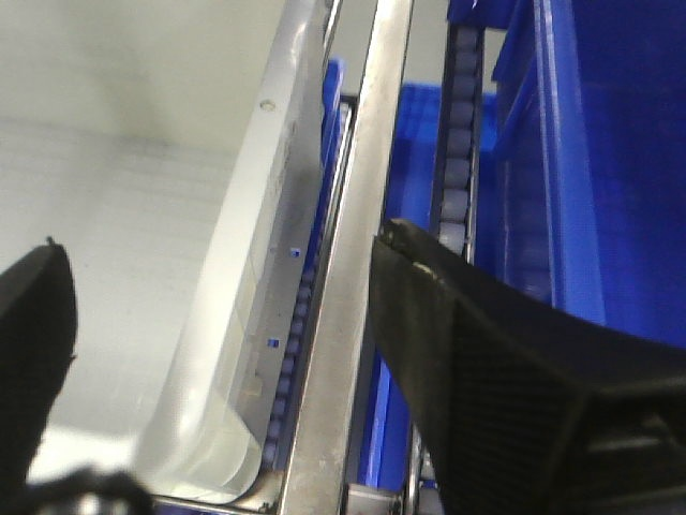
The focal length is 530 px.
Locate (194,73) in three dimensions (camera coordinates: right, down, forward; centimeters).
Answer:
(-10.8, -12.0, 39.0)

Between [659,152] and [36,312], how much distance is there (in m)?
0.557

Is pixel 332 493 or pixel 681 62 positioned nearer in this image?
pixel 332 493

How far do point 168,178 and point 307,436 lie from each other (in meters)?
0.255

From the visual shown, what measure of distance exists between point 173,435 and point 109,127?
388 mm

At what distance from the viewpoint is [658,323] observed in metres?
0.414

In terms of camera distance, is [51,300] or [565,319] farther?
[51,300]

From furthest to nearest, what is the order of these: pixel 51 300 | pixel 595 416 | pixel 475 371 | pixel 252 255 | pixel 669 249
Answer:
pixel 669 249, pixel 252 255, pixel 51 300, pixel 475 371, pixel 595 416

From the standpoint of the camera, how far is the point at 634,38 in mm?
494

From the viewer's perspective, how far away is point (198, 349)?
0.172m

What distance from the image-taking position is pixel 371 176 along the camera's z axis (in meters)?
0.456

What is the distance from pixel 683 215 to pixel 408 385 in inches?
17.99

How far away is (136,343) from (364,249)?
185mm

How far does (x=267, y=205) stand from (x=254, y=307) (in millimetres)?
57

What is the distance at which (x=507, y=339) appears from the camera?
0.070m

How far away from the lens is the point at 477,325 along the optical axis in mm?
77

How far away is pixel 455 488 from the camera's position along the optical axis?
0.089 metres

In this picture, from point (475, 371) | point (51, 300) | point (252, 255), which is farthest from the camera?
point (252, 255)

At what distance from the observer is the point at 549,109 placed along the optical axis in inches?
12.45

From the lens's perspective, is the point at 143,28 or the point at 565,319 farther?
the point at 143,28

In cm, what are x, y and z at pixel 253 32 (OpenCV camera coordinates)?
(-5.5, -12.8, 33.3)

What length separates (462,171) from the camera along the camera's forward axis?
34.5cm

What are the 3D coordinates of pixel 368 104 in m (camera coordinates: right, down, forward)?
(0.024, -0.120, 0.480)
